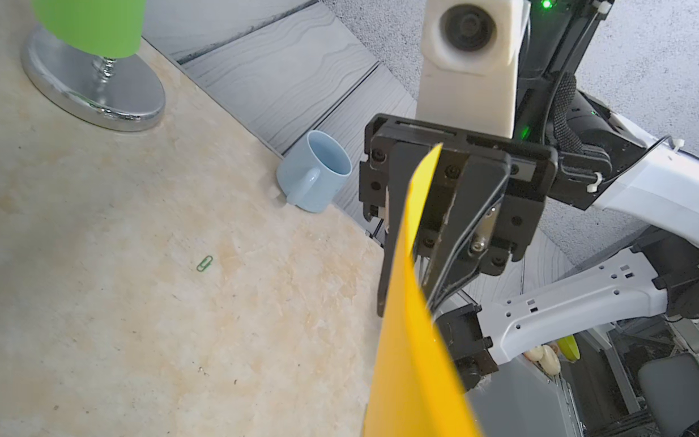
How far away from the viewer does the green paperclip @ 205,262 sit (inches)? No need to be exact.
18
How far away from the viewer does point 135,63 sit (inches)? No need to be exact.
21
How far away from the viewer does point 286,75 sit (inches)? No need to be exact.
27
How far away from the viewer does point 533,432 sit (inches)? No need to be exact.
28
